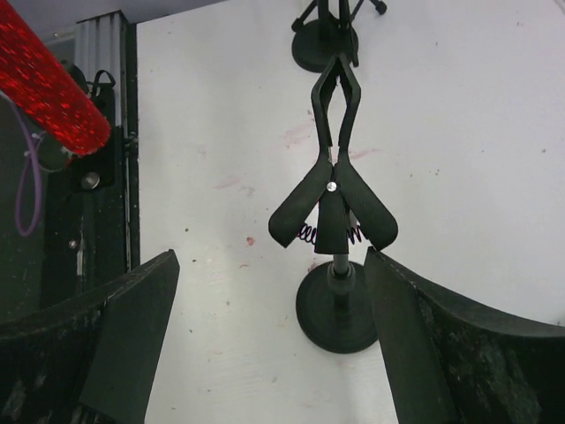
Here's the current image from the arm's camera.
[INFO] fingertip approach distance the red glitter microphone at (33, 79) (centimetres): 11.6
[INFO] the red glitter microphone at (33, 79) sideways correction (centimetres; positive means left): +14.5
